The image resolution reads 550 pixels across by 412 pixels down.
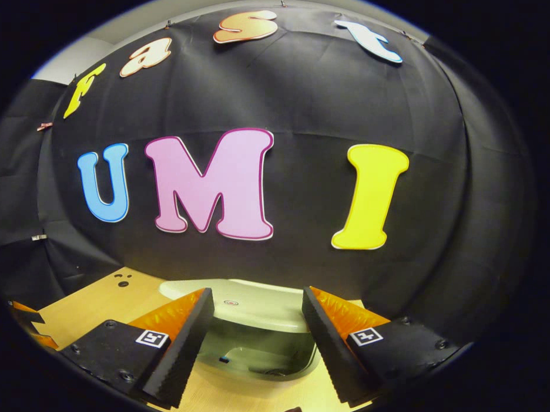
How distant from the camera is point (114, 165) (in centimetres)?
41.6

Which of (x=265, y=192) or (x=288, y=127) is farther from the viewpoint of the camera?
(x=265, y=192)

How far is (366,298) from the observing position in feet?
1.739

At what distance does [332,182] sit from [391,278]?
41.8 centimetres

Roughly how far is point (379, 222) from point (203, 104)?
55.2 centimetres

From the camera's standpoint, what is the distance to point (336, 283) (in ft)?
1.680

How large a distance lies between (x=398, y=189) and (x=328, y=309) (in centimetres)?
41.5

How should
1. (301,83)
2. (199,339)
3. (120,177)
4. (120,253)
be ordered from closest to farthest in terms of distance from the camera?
(199,339), (301,83), (120,177), (120,253)

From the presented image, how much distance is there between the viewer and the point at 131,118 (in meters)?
0.383

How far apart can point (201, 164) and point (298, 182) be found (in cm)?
23.6

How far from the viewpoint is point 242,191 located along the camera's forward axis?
436 mm

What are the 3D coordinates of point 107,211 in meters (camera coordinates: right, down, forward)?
(-0.588, 0.016, 0.468)

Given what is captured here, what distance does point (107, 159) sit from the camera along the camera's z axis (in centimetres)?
40.5

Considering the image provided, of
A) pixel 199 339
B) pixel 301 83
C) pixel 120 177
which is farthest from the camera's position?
pixel 120 177

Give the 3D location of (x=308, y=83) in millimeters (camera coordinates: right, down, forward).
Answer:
(87, -321, 341)

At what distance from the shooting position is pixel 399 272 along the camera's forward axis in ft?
1.555

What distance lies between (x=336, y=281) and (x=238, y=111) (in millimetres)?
587

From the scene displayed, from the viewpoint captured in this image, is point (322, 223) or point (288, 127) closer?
point (288, 127)

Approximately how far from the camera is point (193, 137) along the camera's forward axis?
40.5cm

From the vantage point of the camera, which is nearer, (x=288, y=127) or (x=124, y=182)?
(x=288, y=127)

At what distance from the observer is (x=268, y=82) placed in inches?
13.83

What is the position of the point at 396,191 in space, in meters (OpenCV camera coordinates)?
(0.303, -0.042, 0.394)

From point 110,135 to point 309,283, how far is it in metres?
0.837
